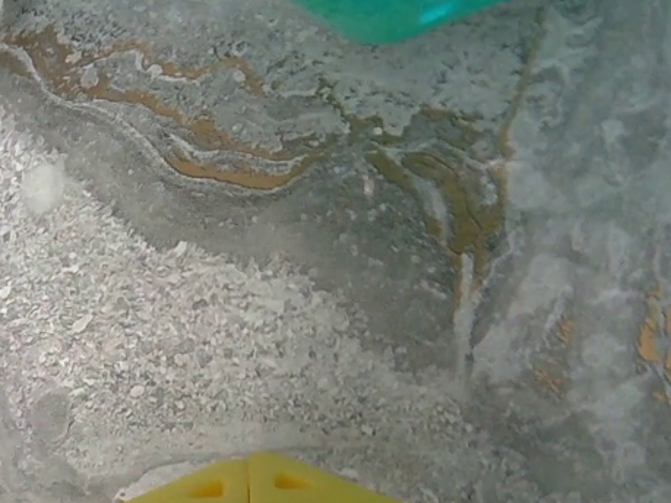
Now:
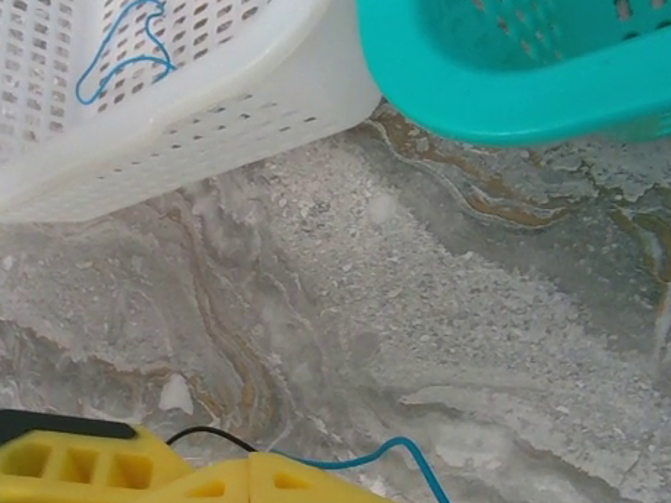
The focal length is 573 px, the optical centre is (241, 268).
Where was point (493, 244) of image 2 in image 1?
[214, 227]
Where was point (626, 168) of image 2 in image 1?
[381, 85]
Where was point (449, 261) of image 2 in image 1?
[154, 261]
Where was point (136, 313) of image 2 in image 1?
out of view
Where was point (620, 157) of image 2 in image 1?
[371, 68]
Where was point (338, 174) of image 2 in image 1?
out of view
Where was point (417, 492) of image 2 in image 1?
out of view
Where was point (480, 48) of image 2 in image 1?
out of view
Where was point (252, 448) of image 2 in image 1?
out of view
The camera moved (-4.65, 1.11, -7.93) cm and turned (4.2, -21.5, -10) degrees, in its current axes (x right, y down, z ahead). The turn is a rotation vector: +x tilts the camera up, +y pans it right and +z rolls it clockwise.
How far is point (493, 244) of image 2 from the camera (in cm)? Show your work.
Match in image 1: (214, 227)
Lens distortion: small
With the camera's turn undone = (214, 227) rotated by (-4.2, 21.5, 10) degrees = (439, 284)
Parallax in x = 439 - 493 = -54 px
Pixels from centre = 439 - 241 = 198 px
Depth = (focal length · move right - pixels from centre · move ahead) / parallax = (573 · (-4.65) - 198 · (-7.93)) / (-54) = (-2664.45 - (-1570.14)) / (-54) = -1094.31 / (-54) = 20.3 cm
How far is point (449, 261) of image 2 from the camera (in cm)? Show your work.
Match in image 1: (154, 261)
Lens distortion: small
With the camera's turn undone = (154, 261) rotated by (-4.2, 21.5, 10) degrees = (370, 307)
Parallax in x = 370 - 449 = -79 px
Pixels from centre = 370 - 241 = 129 px
Depth = (focal length · move right - pixels from centre · move ahead) / parallax = (573 · (-4.65) - 129 · (-7.93)) / (-79) = (-2664.45 - (-1022.97)) / (-79) = -1641.48 / (-79) = 20.8 cm
